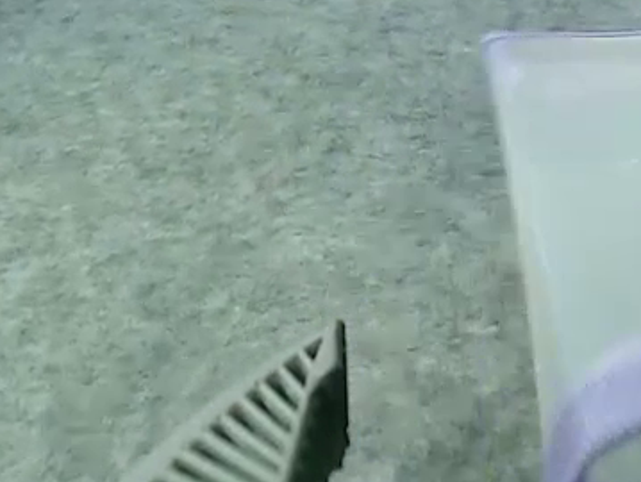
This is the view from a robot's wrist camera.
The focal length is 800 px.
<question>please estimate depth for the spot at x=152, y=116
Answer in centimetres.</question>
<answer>About 30.7 cm.</answer>
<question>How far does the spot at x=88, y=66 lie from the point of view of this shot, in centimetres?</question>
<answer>About 33.1 cm.</answer>
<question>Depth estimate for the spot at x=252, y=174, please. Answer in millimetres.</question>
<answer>About 282 mm.</answer>
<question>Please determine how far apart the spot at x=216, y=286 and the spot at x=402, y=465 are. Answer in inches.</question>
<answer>About 3.2 in.</answer>
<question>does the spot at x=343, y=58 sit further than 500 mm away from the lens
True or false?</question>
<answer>False.</answer>
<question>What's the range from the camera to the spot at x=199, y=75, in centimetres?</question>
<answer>About 32.0 cm.</answer>
